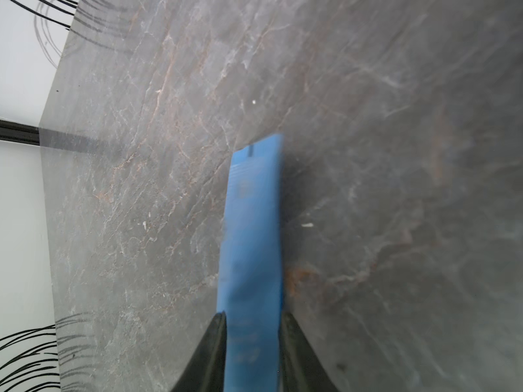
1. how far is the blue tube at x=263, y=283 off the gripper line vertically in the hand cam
0.6 centimeters up
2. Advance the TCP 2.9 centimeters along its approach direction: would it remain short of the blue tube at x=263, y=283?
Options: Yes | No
No
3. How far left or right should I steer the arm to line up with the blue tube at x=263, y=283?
0.6 centimeters right
